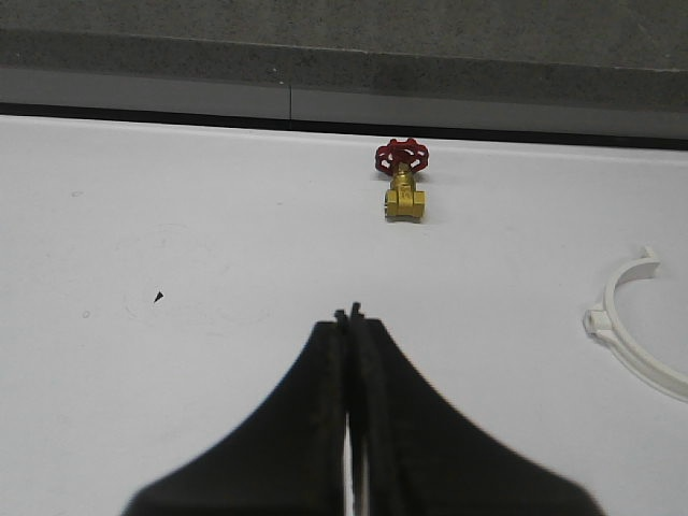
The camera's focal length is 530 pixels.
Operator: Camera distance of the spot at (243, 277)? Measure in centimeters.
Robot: 42.5 cm.
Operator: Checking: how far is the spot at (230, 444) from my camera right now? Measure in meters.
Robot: 0.071 m.
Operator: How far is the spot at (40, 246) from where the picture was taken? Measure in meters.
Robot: 0.434 m.
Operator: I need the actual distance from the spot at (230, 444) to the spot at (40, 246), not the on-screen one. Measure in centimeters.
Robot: 43.3 cm.
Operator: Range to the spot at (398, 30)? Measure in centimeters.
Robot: 54.2 cm.
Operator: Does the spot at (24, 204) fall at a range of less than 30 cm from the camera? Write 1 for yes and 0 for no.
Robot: 0
